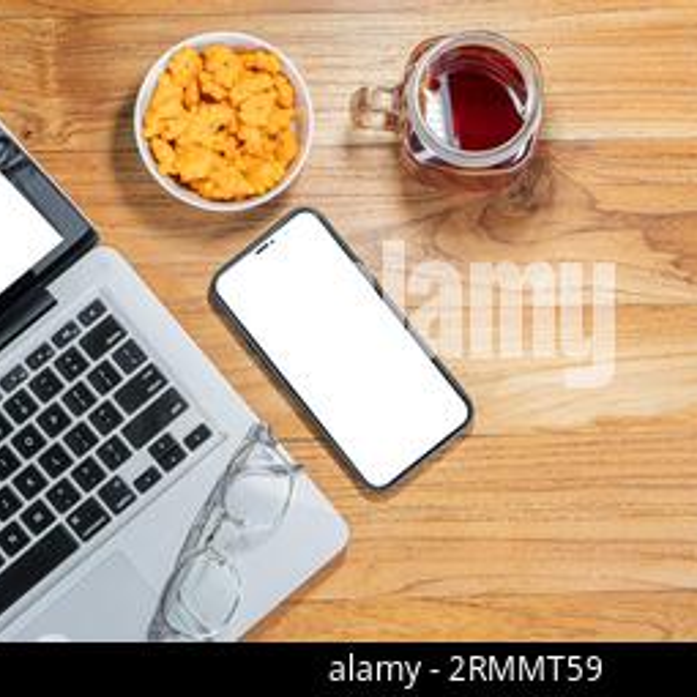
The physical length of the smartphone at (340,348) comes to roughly 0.15 metres.
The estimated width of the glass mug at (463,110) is 0.10 metres.
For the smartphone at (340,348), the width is 0.07 metres.
